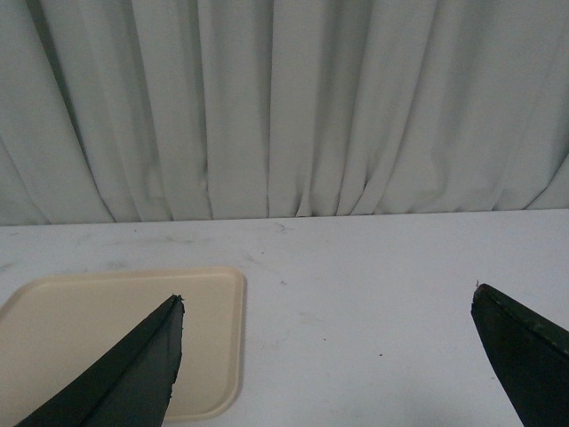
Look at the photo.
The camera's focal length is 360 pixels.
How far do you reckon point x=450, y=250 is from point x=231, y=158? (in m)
0.381 metres
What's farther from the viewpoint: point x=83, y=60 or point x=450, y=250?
point x=450, y=250
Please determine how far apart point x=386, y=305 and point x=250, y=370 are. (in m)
0.197 metres
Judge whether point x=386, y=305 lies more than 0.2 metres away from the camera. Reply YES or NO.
YES
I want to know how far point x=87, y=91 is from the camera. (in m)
0.510 metres
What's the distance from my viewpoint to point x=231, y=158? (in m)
0.564 metres
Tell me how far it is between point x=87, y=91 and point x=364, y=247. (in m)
0.480 metres
